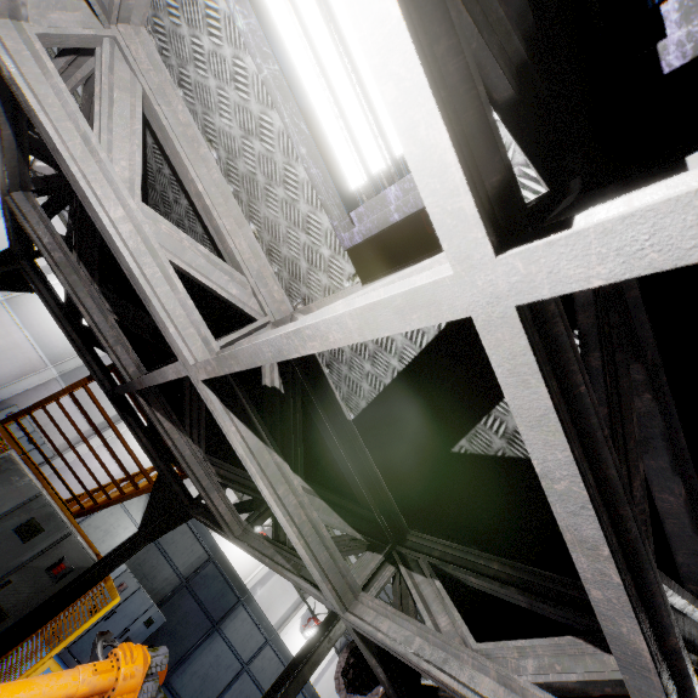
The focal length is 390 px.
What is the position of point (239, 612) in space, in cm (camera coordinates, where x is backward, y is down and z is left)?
(-1388, 940, 386)

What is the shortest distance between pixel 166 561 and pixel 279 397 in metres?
13.2

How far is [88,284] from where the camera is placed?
3.84 metres

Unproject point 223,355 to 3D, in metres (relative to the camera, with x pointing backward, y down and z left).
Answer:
(-1.89, 0.03, 0.60)

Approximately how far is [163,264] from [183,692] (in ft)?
52.4

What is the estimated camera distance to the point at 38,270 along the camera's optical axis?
527 centimetres

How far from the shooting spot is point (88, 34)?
223 cm

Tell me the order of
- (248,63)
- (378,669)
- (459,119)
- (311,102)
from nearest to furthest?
(459,119), (311,102), (248,63), (378,669)

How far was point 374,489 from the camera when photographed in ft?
9.98

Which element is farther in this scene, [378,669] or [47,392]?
[47,392]

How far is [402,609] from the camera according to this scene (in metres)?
3.05

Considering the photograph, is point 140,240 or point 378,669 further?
point 378,669

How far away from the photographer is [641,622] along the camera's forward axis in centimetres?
93

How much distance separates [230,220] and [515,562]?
289 centimetres

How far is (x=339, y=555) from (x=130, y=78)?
10.9ft

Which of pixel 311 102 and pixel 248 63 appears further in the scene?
pixel 248 63

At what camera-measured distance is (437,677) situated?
6.64ft

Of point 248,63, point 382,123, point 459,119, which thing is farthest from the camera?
point 248,63

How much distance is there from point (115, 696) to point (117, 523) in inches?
775

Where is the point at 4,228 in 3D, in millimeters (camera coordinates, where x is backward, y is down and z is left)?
(-19199, -5682, 16289)

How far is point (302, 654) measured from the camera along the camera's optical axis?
9.30m

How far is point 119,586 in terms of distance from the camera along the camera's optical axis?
11378 millimetres

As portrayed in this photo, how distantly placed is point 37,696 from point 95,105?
3250 mm
